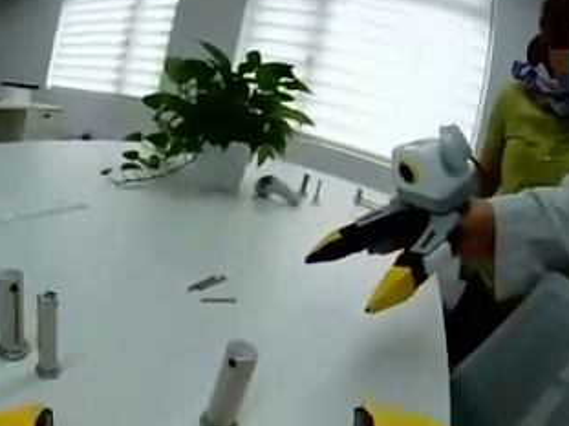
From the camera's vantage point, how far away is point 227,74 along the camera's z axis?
896 mm

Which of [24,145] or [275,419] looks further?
[24,145]

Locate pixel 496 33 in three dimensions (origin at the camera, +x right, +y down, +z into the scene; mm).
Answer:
(1415, -1132, 2008)

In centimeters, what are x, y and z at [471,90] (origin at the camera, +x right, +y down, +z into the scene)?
(120.3, -76.4, 214.4)

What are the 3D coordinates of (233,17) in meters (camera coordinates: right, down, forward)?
(-0.316, -1.478, 2.630)

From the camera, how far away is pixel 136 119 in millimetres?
3097

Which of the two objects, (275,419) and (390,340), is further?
(390,340)

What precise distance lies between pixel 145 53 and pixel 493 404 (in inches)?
135.52

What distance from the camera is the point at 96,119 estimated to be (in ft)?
10.68

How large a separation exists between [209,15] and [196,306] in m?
2.89

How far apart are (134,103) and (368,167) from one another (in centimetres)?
205.0

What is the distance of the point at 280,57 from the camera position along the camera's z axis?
8.401 ft

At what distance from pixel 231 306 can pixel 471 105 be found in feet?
7.53

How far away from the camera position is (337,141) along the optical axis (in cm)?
249.1

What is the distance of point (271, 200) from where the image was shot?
1003mm

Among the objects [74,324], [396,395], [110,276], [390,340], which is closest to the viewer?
[74,324]

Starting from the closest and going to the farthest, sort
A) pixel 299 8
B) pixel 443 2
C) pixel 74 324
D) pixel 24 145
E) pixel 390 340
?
pixel 74 324 < pixel 390 340 < pixel 24 145 < pixel 443 2 < pixel 299 8

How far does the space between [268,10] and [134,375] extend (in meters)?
2.82

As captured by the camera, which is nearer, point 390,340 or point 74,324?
point 74,324

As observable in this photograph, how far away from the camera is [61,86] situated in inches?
135.41

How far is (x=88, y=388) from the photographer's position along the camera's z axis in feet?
0.69

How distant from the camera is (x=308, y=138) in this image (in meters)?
2.55

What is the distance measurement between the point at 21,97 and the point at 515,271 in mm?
3963
